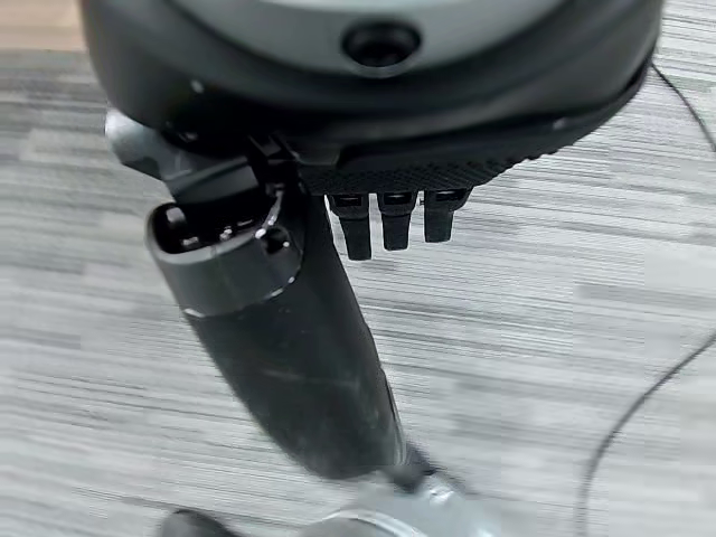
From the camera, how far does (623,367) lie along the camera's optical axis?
509 mm

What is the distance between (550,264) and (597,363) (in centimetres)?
16.4

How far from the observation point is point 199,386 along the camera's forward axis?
0.53m

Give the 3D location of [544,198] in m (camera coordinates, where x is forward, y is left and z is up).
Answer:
(0.577, -0.318, 0.141)

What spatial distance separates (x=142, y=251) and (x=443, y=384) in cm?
55.1

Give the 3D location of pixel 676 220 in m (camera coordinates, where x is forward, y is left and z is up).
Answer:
(0.554, -0.526, 0.100)

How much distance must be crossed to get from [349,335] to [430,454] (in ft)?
1.60

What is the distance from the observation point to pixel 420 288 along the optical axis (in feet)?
1.81

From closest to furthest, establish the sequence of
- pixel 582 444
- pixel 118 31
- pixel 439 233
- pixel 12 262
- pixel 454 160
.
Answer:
pixel 118 31, pixel 454 160, pixel 439 233, pixel 582 444, pixel 12 262

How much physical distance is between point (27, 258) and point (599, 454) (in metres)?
0.99

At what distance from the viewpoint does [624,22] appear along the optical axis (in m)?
0.04

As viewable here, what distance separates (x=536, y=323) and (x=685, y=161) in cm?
39.7

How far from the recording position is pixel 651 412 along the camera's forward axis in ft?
1.62

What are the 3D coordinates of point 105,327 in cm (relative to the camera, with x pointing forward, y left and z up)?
(55.5, 41.9, -7.7)

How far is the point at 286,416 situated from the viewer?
0.273 ft

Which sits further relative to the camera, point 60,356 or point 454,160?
point 60,356

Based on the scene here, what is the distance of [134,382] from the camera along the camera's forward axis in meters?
0.53

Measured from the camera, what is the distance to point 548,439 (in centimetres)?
49.0

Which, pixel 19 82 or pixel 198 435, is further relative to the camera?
pixel 19 82

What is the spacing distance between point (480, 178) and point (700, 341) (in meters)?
0.68

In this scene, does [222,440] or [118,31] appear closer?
[118,31]

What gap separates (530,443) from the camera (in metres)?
0.49

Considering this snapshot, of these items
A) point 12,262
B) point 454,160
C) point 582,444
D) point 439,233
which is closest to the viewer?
point 454,160
